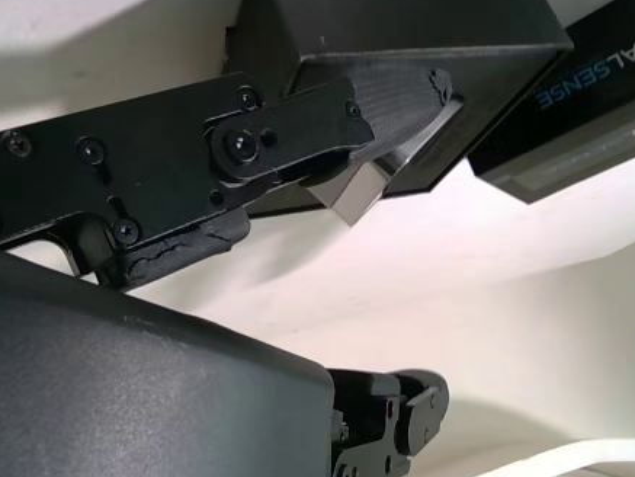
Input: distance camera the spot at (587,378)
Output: Approx. 111.9 cm.
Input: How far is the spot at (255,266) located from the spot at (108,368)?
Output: Approx. 35.6 cm.
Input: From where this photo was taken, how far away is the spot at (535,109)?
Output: Approx. 22.9 cm.
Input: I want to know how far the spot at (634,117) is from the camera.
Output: Approx. 22.9 cm.
